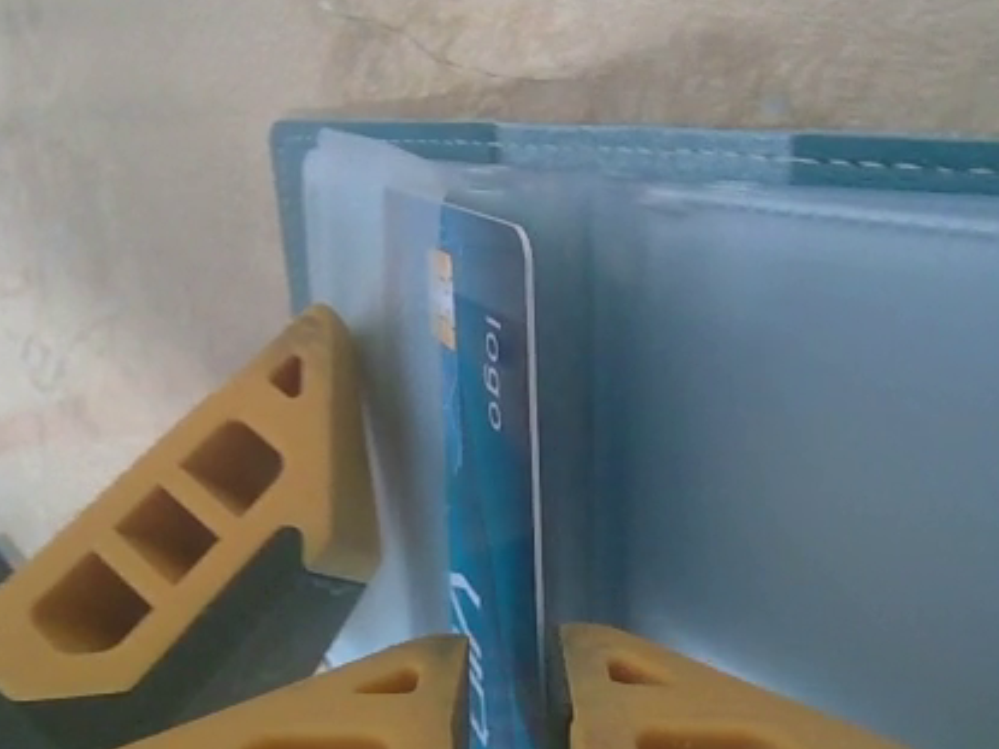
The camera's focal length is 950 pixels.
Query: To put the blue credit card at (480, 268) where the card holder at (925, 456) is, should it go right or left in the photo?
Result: right
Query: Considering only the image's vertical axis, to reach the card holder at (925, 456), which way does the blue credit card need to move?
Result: down
